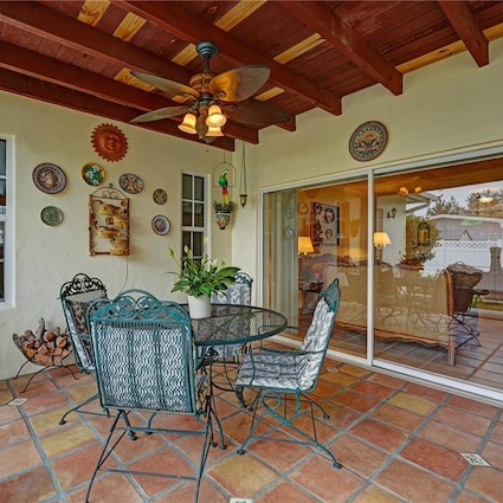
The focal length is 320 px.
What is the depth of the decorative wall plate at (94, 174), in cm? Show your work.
Edge pixels: (81, 174), (105, 174)
Actual span ≈ 27.3 cm
Span in pixels = 105 - 81 = 24 px
Distance from the camera = focal length · actual span / span in pixels = 320 · 27.3 / 24 = 364.0 cm
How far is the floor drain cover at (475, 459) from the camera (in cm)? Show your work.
Edge pixels: (460, 452), (489, 466)
Actual span ≈ 19.6 cm
Span in pixels = √((489 - 460)² + (466 - 452)²) = 32 px
Distance from the camera = focal length · actual span / span in pixels = 320 · 19.6 / 32 = 196.0 cm
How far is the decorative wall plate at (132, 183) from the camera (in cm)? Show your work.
Edge pixels: (118, 183), (144, 183)
Actual span ≈ 31.8 cm
Span in pixels = 144 - 118 = 26 px
Distance from the camera = focal length · actual span / span in pixels = 320 · 31.8 / 26 = 391.4 cm
